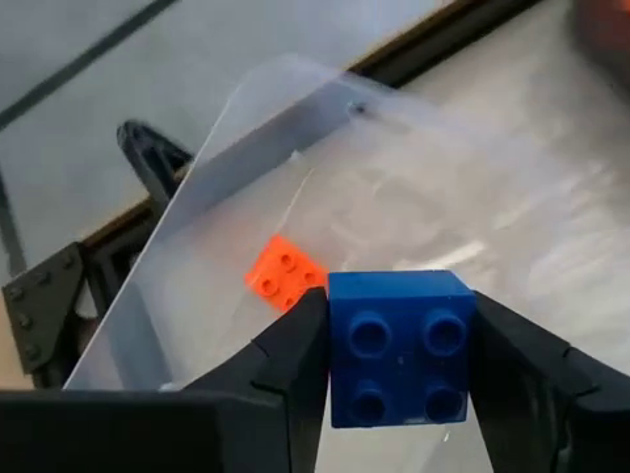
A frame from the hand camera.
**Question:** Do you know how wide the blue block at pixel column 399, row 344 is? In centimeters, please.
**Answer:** About 2.9 centimeters, judging by the image.

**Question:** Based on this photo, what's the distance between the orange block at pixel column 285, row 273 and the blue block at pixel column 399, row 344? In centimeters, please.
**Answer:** 13.1 centimeters

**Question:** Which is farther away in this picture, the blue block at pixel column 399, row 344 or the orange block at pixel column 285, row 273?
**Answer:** the orange block

